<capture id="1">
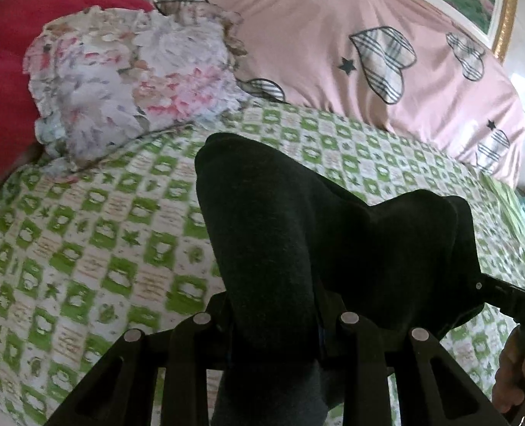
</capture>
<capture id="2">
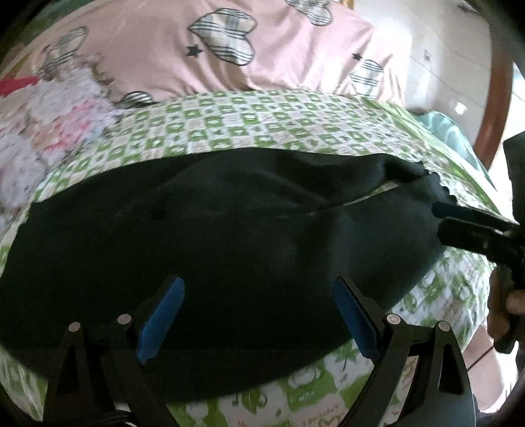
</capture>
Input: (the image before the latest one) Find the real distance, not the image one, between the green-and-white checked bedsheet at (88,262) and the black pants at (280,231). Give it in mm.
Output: 246mm.
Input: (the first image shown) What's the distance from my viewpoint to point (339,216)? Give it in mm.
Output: 139mm.
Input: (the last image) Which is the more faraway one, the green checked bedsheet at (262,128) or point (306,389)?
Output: The green checked bedsheet at (262,128).
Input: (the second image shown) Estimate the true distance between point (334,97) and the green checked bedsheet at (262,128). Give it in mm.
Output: 362mm.
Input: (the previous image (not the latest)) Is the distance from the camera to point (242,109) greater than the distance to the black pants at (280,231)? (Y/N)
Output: Y.
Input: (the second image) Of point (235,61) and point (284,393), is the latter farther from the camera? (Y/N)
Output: N.
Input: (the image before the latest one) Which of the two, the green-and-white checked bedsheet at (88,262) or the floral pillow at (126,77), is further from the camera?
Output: The floral pillow.
